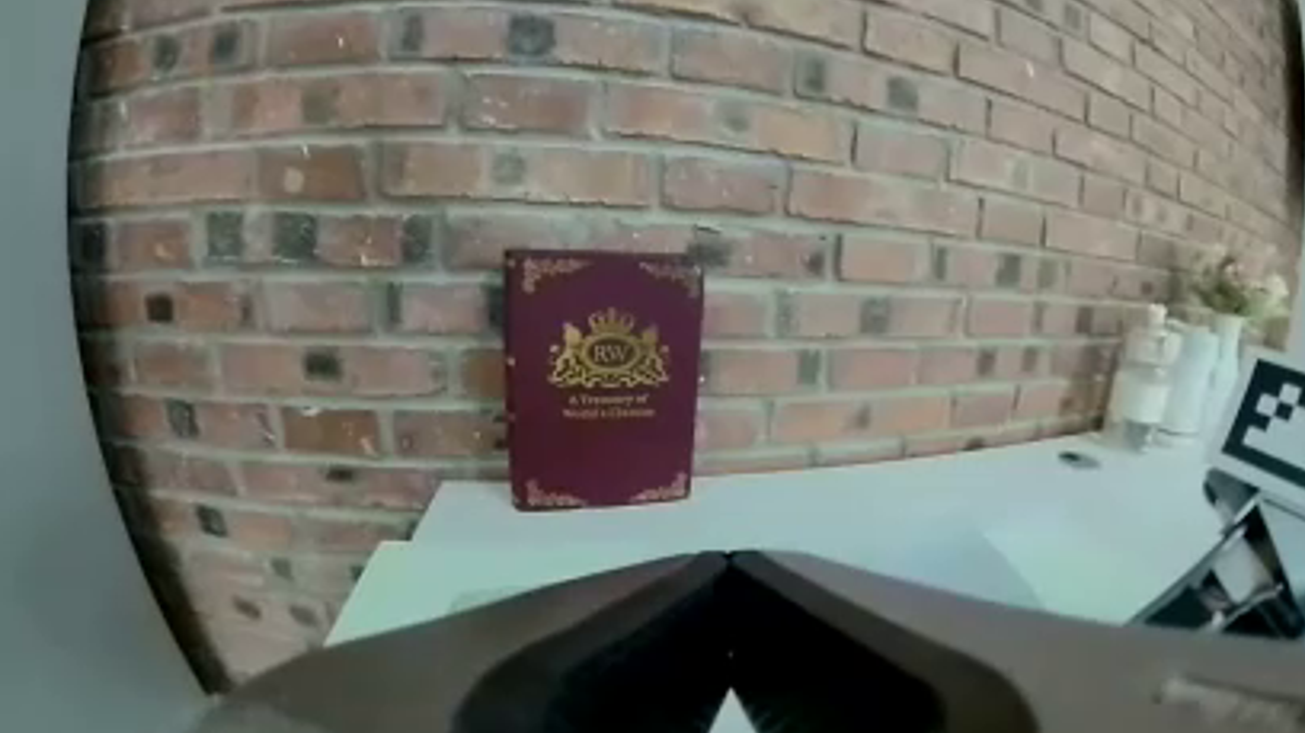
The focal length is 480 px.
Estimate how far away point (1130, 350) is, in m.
0.53
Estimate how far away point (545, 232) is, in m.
0.40
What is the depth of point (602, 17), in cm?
37.3
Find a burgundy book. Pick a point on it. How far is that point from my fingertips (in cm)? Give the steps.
Where the fingertips would meet: pixel (746, 525), depth ≈ 11.0 cm
Burgundy book: pixel (596, 331), depth ≈ 37.2 cm
Ahead = object depth - fingertip depth = 37.2 - 11.0 = 26.2 cm
Right of the fingertips ≈ -9.9 cm
Down from the fingertips ≈ -3.2 cm
Straight-line distance = √(ahead² + right² + down²) = √(26.2² + (-9.9)² + (-3.2)²) = 28.2 cm
